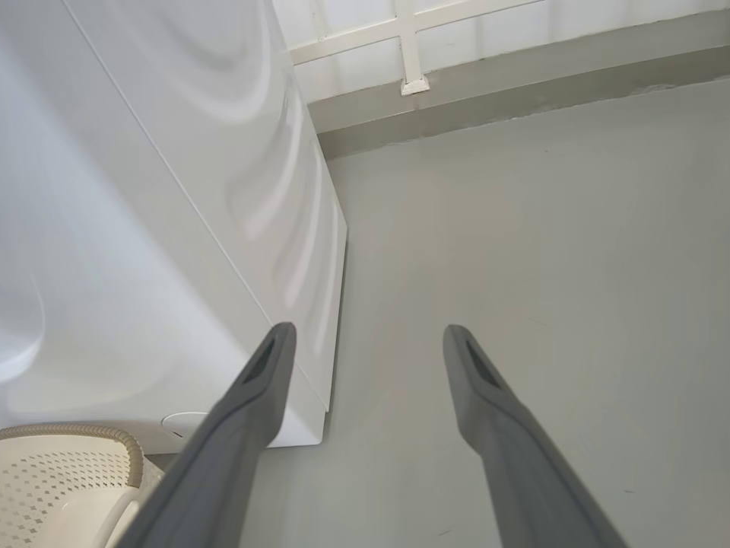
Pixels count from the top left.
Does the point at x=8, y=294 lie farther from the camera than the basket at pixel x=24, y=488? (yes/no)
no

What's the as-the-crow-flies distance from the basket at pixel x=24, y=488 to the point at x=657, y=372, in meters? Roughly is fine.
~0.73 meters

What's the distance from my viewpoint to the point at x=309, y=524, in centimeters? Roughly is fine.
~37 centimeters

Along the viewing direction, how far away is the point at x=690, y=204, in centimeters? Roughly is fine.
~55 centimeters

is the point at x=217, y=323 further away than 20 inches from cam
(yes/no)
no

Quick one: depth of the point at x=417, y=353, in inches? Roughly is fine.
~19 inches

